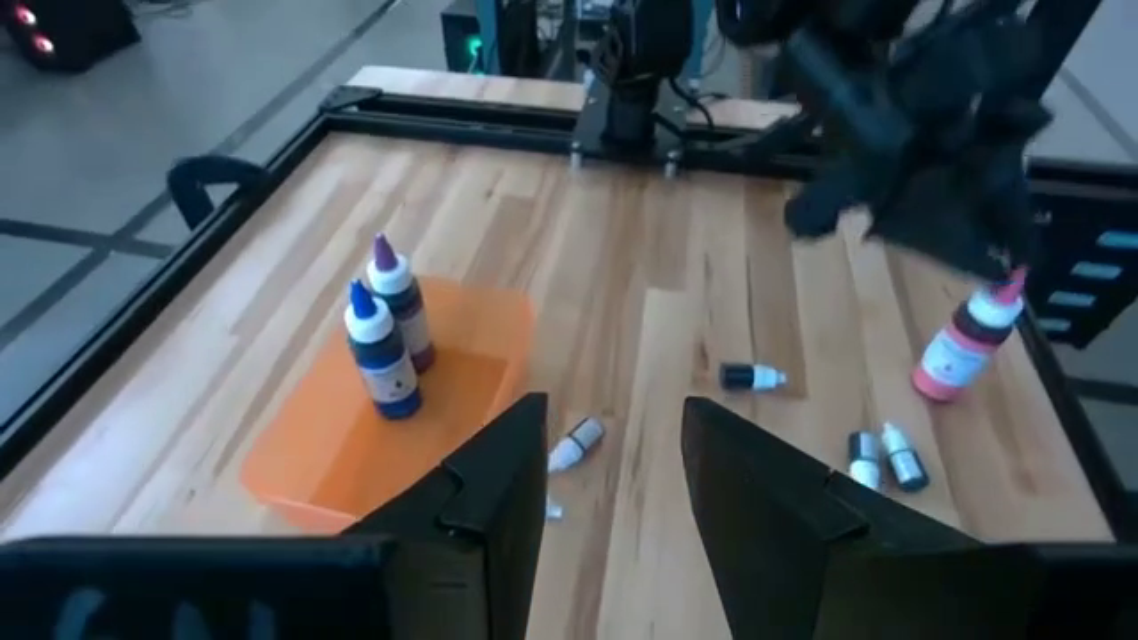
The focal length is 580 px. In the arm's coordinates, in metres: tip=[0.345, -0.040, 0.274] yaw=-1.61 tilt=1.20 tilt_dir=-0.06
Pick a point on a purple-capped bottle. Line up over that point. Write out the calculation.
Purple-capped bottle: at (388, 267)
Spot straight below the gripper: below the image
Error right in the image ≈ -0.129 m
Error up in the image ≈ 0.248 m
Image right, in the arm's axes = (cos(yaw), sin(yaw)) = (cos(-1.61), sin(-1.61)) = (-0.039, -0.999)
Image up, in the arm's axes = (-sin(yaw), cos(yaw)) = (0.999, -0.039)
Move = error right × image right + error up × image up = -0.129 × (-0.039, -0.999) + 0.248 × (0.999, -0.039) = (0.253, 0.119) m
New position = tip + move = (0.345, -0.040) + (0.253, 0.119) = (0.598, 0.079) m
Distance to move = √(0.253² + 0.119²) = 0.280 m
Lined up before moving (within 0.02 m)? 0.280 ≥ 0.02, so no
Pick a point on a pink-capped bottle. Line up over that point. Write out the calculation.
Pink-capped bottle: at (966, 344)
Spot straight below the gripper: below the image
Error right in the image ≈ 0.273 m
Error up in the image ≈ 0.224 m
Image right, in the arm's axes = (cos(yaw), sin(yaw)) = (cos(-1.61), sin(-1.61)) = (-0.039, -0.999)
Image up, in the arm's axes = (-sin(yaw), cos(yaw)) = (0.999, -0.039)
Move = error right × image right + error up × image up = 0.273 × (-0.039, -0.999) + 0.224 × (0.999, -0.039) = (0.213, -0.281) m
New position = tip + move = (0.345, -0.040) + (0.213, -0.281) = (0.558, -0.321) m
Distance to move = √(0.213² + (-0.281)²) = 0.353 m
Lined up before moving (within 0.02 m)? 0.353 ≥ 0.02, so no
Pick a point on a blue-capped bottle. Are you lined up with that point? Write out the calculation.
Blue-capped bottle: at (384, 365)
Spot straight below the gripper: below the image
Error right in the image ≈ -0.127 m
Error up in the image ≈ 0.198 m
Image right, in the arm's axes = (cos(yaw), sin(yaw)) = (cos(-1.61), sin(-1.61)) = (-0.039, -0.999)
Image up, in the arm's axes = (-sin(yaw), cos(yaw)) = (0.999, -0.039)
Move = error right × image right + error up × image up = -0.127 × (-0.039, -0.999) + 0.198 × (0.999, -0.039) = (0.203, 0.119) m
New position = tip + move = (0.345, -0.040) + (0.203, 0.119) = (0.548, 0.079) m
Distance to move = √(0.203² + 0.119²) = 0.235 m
Lined up (within 0.02 m)? 0.235 ≥ 0.02, so no
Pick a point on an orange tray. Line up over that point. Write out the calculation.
Orange tray: at (333, 461)
Spot straight below the gripper: below the image
Error right in the image ≈ -0.167 m
Error up in the image ≈ 0.169 m
Image right, in the arm's axes = (cos(yaw), sin(yaw)) = (cos(-1.61), sin(-1.61)) = (-0.039, -0.999)
Image up, in the arm's axes = (-sin(yaw), cos(yaw)) = (0.999, -0.039)
Move = error right × image right + error up × image up = -0.167 × (-0.039, -0.999) + 0.169 × (0.999, -0.039) = (0.175, 0.160) m
New position = tip + move = (0.345, -0.040) + (0.175, 0.160) = (0.520, 0.120) m
Distance to move = √(0.175² + 0.160²) = 0.237 m
Lined up before moving (within 0.02 m)? 0.237 ≥ 0.02, so no
